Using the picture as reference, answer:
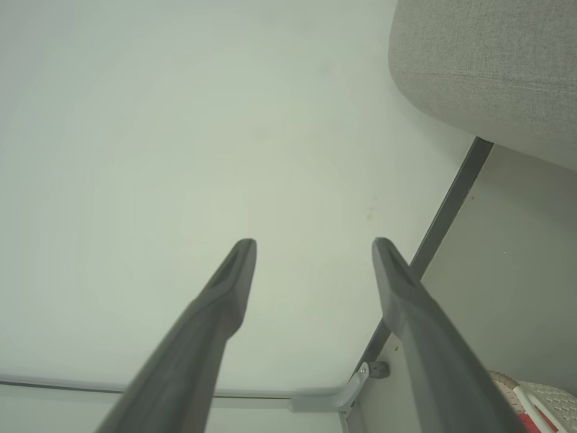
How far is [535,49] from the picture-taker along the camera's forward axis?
0.567 feet

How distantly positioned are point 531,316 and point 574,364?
90mm

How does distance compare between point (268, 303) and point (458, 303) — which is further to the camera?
point (268, 303)

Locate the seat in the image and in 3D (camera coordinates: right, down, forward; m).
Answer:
(554, 78), at (0.166, -0.088, 0.164)

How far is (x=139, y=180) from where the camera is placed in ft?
1.82

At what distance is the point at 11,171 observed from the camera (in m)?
0.53

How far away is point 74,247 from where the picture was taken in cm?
60.3

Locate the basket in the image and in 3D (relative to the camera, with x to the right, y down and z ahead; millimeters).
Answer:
(565, 409), at (337, 235, 284)

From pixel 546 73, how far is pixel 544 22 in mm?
30

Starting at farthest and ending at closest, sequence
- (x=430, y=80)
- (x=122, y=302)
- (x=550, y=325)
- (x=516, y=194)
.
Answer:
(x=122, y=302), (x=516, y=194), (x=550, y=325), (x=430, y=80)

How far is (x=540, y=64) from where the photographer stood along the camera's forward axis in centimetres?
17.1

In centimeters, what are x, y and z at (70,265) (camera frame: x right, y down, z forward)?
(-43.6, 9.9, 62.0)

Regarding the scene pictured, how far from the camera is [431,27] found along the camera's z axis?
11.43 inches

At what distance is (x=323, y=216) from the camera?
0.61 m

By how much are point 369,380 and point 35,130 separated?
97.3 cm

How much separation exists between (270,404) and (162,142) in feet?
2.46

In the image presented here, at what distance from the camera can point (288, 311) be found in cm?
71.8

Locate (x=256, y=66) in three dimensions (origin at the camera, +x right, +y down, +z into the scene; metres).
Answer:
(-0.049, -0.236, 0.485)

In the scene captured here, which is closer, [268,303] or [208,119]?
[208,119]
